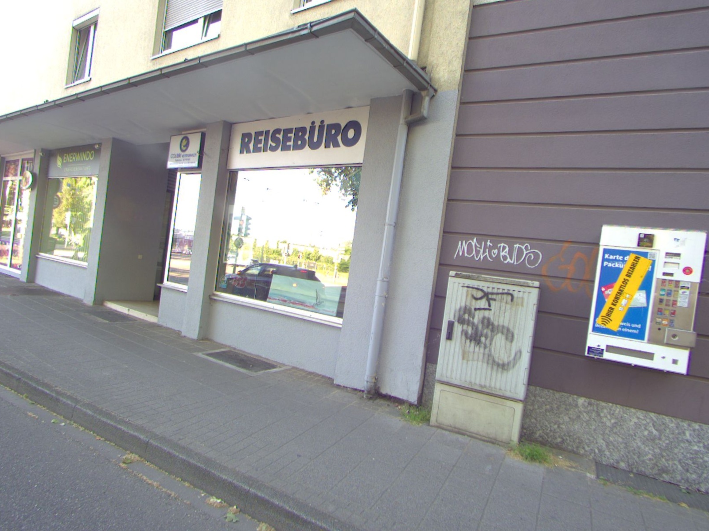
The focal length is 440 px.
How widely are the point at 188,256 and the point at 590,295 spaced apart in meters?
5.71

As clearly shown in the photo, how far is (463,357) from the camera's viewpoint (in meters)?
3.90

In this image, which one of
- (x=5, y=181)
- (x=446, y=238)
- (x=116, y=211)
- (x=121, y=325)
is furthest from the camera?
(x=5, y=181)

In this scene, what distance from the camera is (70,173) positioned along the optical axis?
31.6 ft

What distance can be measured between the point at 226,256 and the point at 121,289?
3626 mm

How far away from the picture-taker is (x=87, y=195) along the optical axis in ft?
34.4

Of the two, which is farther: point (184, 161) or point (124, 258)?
point (124, 258)

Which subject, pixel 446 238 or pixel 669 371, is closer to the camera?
pixel 669 371

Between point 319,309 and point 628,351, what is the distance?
3.30m

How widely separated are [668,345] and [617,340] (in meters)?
0.32

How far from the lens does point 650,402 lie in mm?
3552

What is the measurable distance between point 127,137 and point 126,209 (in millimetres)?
1386

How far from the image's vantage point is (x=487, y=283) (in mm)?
3842

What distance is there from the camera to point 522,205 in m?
4.10

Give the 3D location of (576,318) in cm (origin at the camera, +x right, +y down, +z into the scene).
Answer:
(192, 44, 383)

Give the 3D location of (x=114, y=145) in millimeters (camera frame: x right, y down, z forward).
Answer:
(-4641, -2225, 8359)

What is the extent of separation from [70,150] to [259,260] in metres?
5.20

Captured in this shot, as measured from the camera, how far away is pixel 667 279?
3338 mm

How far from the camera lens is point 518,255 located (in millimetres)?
4085

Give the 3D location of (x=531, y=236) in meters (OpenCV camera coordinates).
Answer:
(1.60, -0.25, 4.02)

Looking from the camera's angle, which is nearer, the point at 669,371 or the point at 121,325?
the point at 669,371

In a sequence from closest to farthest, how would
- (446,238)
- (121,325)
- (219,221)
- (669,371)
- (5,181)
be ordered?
(669,371)
(446,238)
(219,221)
(121,325)
(5,181)

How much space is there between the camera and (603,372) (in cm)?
370
